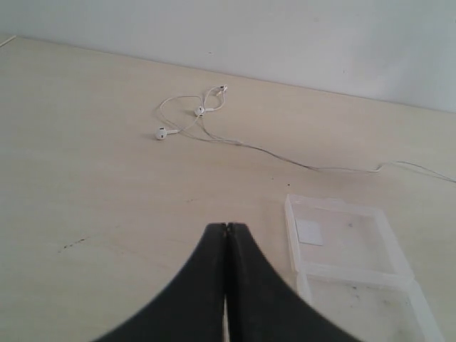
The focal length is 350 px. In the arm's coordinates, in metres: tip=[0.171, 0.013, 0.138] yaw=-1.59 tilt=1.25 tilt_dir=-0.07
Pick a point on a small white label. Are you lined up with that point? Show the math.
Small white label: at (309, 233)
Spot straight below the gripper: below the picture
Offset right in the picture ≈ 0.121 m
Offset up in the picture ≈ 0.173 m
Picture right, in the arm's axes = (cos(yaw), sin(yaw)) = (cos(-1.59), sin(-1.59)) = (-0.019, -1.000)
Picture up, in the arm's axes = (-sin(yaw), cos(yaw)) = (1.000, -0.019)
Move = offset right × picture right + offset up × picture up = 0.121 × (-0.019, -1.000) + 0.173 × (1.000, -0.019) = (0.171, -0.124) m
Goal = tip + move = (0.171, 0.013) + (0.171, -0.124) = (0.342, -0.111) m
Distance to move = √(0.171² + (-0.124)²) = 0.211 m
Lined up (within 0.02 m)? 0.211 ≥ 0.02, so no
